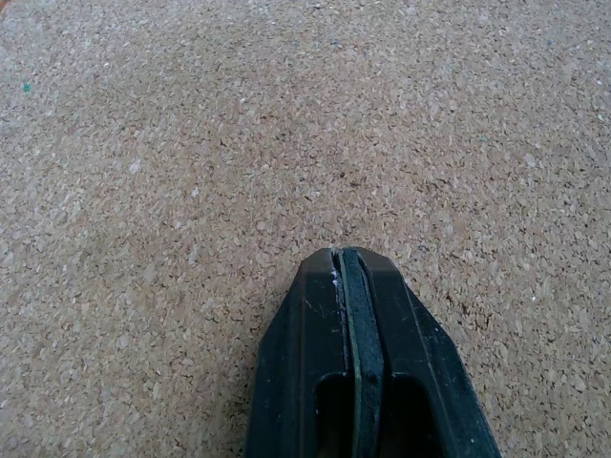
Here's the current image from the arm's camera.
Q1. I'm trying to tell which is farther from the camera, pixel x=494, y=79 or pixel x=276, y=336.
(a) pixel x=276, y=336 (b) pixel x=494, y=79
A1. (b) pixel x=494, y=79

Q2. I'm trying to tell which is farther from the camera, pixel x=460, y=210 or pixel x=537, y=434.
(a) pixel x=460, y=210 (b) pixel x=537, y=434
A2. (a) pixel x=460, y=210

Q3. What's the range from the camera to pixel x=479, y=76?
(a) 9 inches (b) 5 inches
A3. (b) 5 inches

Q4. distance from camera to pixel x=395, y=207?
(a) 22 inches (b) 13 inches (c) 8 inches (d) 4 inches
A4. (d) 4 inches

